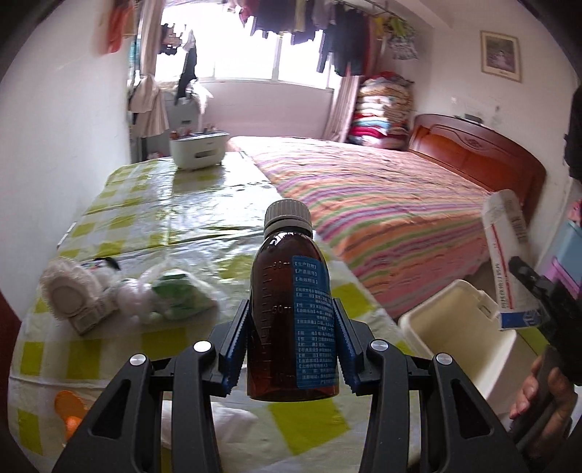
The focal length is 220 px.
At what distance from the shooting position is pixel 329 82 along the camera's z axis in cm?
235.2

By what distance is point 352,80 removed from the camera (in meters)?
2.177

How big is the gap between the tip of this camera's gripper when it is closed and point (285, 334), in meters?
0.051

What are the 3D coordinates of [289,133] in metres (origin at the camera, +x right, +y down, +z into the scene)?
(-0.017, -1.452, 2.594)

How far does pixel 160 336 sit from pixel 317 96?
3056 mm

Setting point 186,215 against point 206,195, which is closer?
point 186,215

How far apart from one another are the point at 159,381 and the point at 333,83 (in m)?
3.260

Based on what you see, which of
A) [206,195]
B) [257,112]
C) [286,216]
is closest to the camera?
[286,216]

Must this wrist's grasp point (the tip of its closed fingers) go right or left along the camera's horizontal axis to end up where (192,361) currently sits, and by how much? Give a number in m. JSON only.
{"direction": "left", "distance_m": 0.034}

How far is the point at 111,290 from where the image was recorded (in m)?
0.194

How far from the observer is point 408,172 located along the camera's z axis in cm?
106.3

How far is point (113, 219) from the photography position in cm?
37.4

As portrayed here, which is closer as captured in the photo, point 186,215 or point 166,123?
point 186,215

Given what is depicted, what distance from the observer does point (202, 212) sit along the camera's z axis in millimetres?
429

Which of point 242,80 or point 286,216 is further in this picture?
point 242,80

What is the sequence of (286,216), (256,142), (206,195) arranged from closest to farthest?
(286,216), (206,195), (256,142)

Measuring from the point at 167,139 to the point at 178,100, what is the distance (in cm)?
41.1

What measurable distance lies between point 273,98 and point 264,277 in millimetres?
2826

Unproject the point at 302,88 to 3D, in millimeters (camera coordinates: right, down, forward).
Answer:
(149, -1992, 2301)

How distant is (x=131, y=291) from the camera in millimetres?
180

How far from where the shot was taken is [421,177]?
1031mm

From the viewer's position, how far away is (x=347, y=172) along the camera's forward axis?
0.776m

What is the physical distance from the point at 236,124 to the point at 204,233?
95.70 inches

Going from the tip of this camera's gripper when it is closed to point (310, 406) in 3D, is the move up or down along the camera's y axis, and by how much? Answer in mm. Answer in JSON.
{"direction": "down", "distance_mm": 103}

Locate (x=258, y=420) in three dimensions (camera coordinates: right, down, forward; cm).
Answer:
(-2.7, 14.3, 14.2)

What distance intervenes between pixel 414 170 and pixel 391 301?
1.065m

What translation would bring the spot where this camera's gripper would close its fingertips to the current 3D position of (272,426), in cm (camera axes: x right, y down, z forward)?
(-1.5, 11.2, 0.8)
